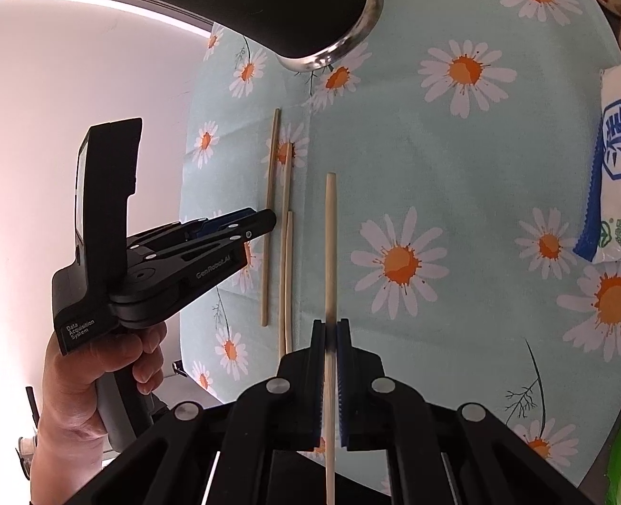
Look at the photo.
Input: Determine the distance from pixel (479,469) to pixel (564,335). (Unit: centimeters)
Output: 11.8
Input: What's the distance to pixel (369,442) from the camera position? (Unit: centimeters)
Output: 6.5
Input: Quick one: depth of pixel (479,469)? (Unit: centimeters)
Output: 4.2
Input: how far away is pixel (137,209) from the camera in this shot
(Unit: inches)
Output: 49.9
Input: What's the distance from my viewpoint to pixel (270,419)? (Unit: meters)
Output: 0.068
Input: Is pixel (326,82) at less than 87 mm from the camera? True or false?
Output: false
